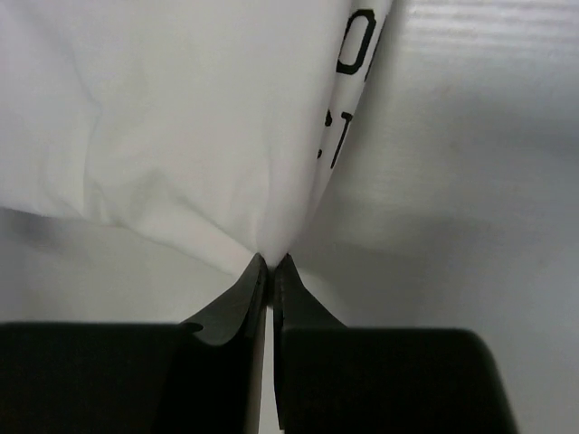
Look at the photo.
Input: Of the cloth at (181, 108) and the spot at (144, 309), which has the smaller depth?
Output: The cloth at (181, 108).
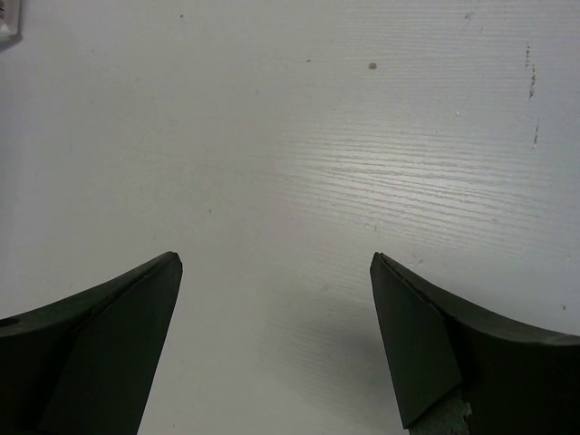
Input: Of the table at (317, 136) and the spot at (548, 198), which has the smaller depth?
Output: The spot at (548, 198).
